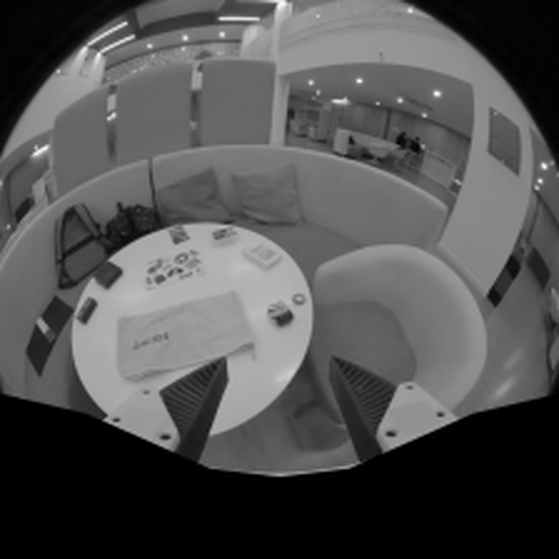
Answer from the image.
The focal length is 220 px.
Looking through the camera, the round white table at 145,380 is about 402 mm away.
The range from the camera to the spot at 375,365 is 712 mm.
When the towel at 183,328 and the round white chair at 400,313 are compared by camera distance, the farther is the round white chair.
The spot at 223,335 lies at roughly 512 mm from the camera.
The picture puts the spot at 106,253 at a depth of 1014 mm.
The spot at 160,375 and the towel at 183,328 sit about 140 mm from each other.
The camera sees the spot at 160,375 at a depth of 420 mm.
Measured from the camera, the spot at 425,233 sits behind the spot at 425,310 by 305 mm.
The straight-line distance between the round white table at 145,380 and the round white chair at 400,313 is 969 mm.
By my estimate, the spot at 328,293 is 869 mm from the camera.
